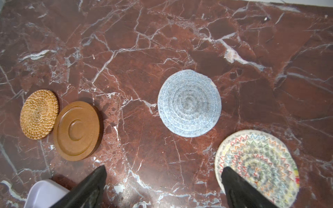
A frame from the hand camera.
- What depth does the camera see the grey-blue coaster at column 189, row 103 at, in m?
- Around 0.200 meters.
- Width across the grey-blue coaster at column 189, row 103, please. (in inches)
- Probably around 4.2 inches.
